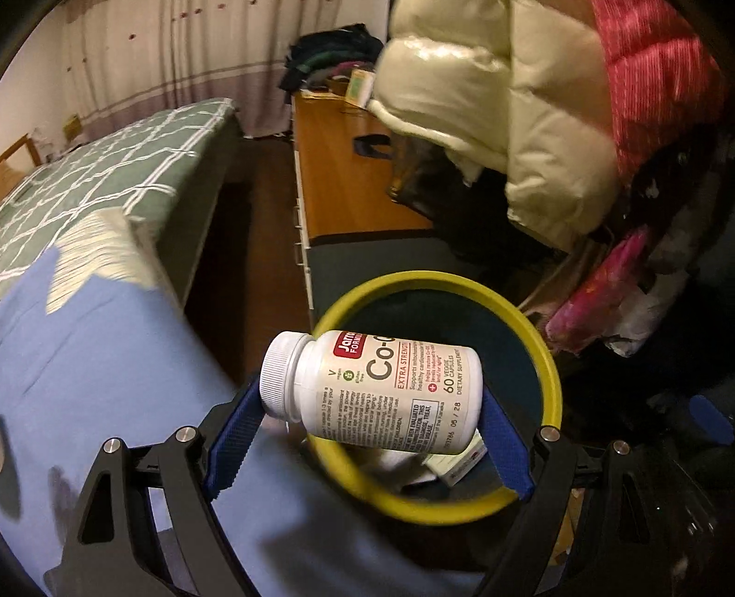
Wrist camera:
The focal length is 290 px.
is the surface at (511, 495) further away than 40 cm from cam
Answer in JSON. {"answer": false}
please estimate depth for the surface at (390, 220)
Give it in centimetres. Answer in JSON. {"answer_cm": 56}
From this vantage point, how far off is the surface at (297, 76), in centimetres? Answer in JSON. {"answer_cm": 153}
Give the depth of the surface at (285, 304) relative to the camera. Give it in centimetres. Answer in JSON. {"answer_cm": 120}
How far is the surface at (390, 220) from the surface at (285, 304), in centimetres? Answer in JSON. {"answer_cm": 78}
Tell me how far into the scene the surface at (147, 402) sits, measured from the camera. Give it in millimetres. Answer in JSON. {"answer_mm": 128}
